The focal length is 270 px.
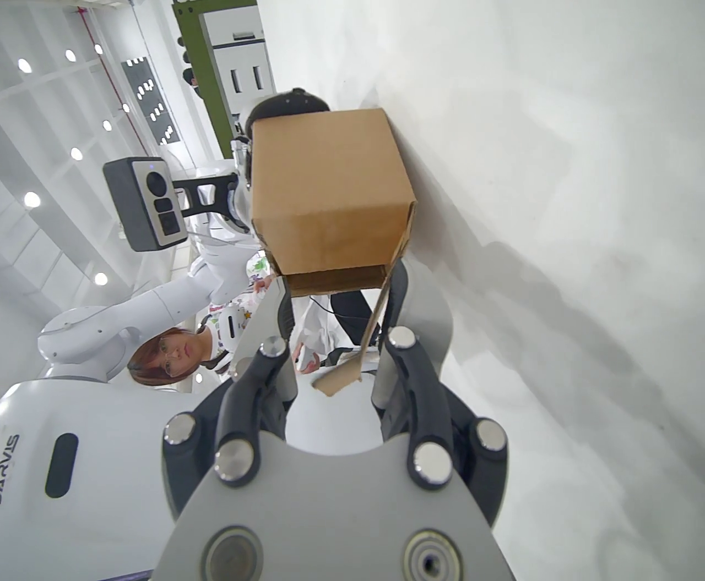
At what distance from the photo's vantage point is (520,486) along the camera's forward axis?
141 mm

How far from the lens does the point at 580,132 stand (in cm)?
6.5

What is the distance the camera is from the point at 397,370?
83 mm

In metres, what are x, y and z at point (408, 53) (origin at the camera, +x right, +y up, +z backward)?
(0.032, 0.110, -0.123)

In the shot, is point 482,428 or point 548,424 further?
point 548,424

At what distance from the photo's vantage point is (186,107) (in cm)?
545.2

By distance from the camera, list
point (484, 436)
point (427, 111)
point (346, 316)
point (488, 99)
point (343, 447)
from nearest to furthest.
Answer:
point (484, 436) → point (488, 99) → point (427, 111) → point (343, 447) → point (346, 316)

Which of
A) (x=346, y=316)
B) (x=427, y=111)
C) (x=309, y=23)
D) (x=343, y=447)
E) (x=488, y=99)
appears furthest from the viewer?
(x=346, y=316)

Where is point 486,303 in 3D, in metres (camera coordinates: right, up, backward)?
(0.071, -0.014, -0.127)

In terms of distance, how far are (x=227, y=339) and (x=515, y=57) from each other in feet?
3.10

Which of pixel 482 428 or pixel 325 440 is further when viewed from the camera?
pixel 325 440

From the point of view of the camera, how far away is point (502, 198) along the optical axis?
0.10 metres

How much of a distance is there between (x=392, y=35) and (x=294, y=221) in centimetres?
11.1

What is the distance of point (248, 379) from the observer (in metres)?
0.07

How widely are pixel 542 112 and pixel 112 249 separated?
6.17m

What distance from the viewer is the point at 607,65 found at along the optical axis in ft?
0.17

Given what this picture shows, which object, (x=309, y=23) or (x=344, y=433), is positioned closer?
(x=309, y=23)

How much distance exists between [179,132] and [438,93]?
24.400ft

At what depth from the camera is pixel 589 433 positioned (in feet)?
0.29

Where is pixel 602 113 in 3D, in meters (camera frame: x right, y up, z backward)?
(0.065, 0.041, -0.058)

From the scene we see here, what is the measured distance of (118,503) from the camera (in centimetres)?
26.1

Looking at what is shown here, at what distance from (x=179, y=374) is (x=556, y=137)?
1028 mm

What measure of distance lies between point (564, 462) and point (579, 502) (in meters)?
0.02
